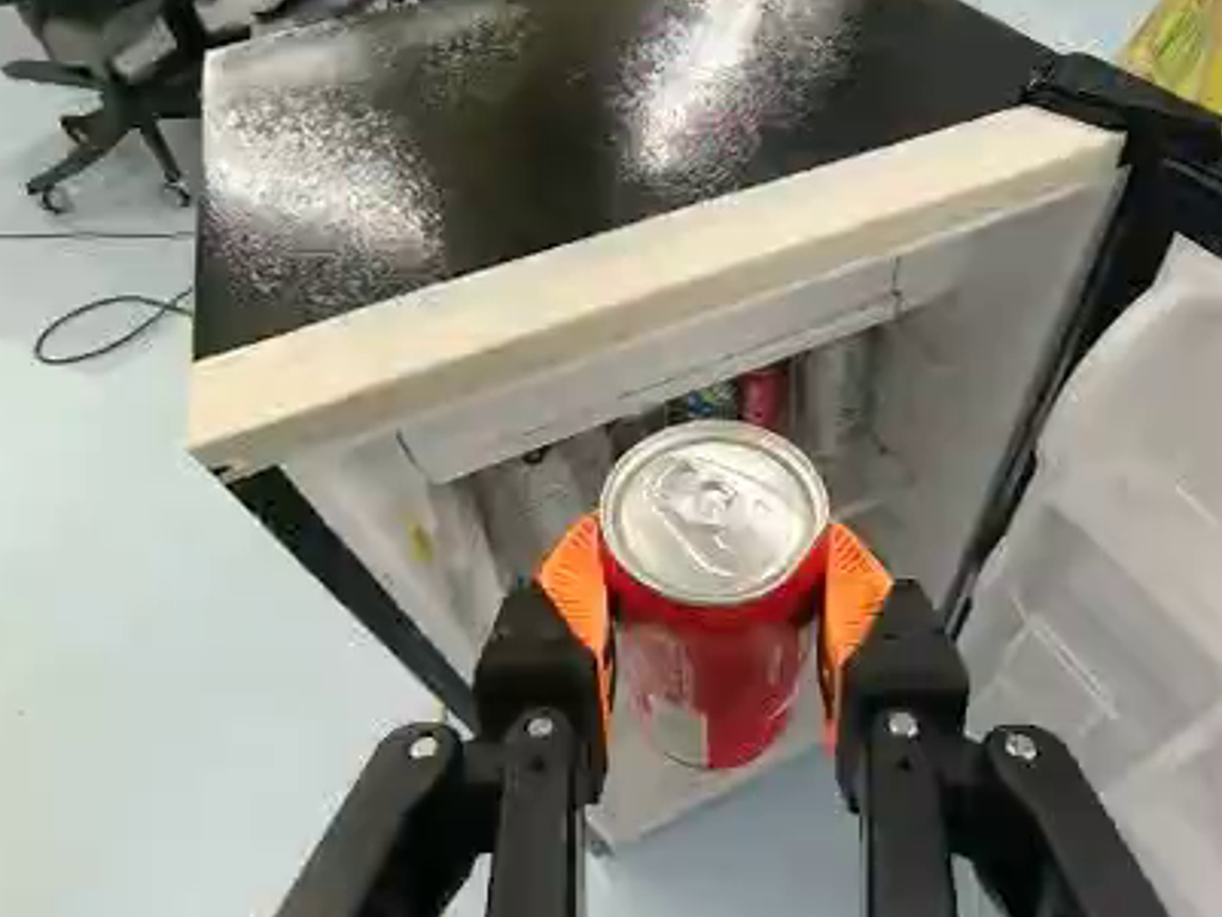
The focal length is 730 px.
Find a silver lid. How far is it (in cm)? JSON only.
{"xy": [711, 507], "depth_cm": 17.1}
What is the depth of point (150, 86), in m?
2.043
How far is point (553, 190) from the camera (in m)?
0.357
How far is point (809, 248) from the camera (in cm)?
32.1
